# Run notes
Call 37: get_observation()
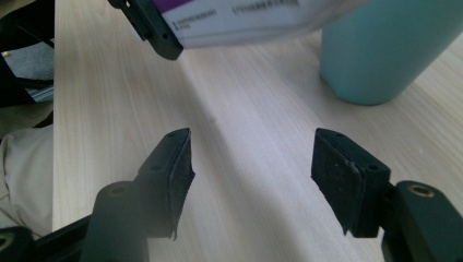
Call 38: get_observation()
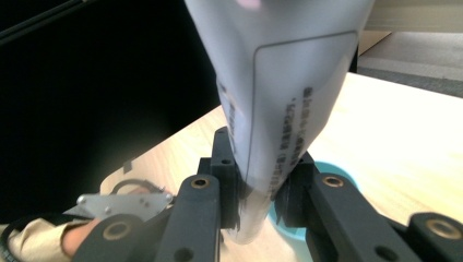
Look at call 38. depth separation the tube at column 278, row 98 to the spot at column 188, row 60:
0.711 metres.
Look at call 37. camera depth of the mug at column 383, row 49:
0.141 metres.
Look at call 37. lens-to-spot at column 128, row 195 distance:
0.070 metres.
